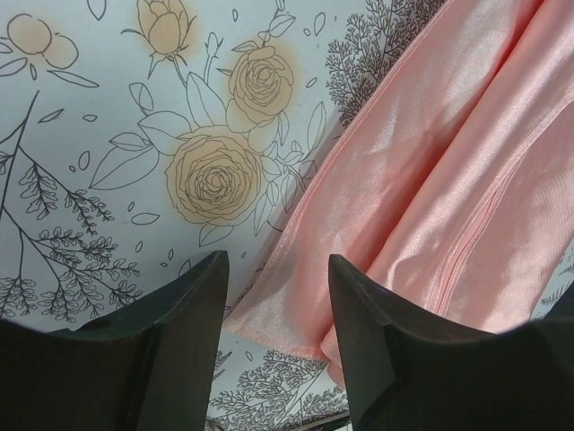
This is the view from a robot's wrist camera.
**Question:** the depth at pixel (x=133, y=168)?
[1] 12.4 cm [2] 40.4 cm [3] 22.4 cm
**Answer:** 1

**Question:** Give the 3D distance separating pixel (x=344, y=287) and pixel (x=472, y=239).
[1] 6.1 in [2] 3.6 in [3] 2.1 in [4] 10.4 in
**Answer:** 1

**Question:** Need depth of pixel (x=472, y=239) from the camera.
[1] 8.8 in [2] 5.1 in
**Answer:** 1

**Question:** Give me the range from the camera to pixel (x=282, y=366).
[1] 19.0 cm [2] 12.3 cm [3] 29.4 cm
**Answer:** 1

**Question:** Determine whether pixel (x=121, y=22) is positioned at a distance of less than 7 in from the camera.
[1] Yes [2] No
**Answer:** 1

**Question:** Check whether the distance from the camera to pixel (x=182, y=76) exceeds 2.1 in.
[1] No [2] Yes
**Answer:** 2

